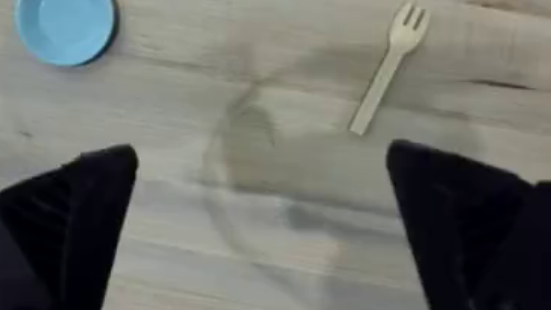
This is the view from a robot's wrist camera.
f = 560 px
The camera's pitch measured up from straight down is 8 deg.
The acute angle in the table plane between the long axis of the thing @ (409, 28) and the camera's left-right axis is 63 deg.
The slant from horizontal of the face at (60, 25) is 1 deg.
